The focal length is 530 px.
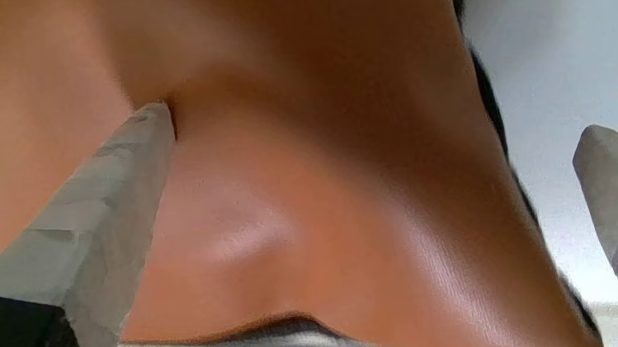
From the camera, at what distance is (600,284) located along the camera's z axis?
204mm

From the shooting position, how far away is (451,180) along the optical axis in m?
0.117

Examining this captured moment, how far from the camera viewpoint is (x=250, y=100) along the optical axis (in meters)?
0.115

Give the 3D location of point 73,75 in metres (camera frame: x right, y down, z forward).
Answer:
(-0.055, -0.023, 0.127)

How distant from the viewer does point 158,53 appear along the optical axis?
119 mm

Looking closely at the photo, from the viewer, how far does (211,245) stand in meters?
0.149

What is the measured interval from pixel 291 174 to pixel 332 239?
21 mm

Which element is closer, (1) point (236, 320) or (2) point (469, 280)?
(2) point (469, 280)

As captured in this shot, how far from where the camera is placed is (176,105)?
12.3 centimetres

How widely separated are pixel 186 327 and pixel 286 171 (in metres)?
0.088

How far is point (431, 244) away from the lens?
0.121 metres

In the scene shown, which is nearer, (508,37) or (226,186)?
(226,186)

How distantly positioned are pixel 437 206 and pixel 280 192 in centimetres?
3.6

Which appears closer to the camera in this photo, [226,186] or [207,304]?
[226,186]

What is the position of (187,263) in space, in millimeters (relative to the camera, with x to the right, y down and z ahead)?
(-35, 26, 159)

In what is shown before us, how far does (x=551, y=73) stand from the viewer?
19.2 cm

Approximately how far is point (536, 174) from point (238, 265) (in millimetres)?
120

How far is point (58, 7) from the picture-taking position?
0.124 m

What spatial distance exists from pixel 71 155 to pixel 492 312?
0.362 feet

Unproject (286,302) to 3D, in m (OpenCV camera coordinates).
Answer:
(-0.006, 0.038, 0.160)
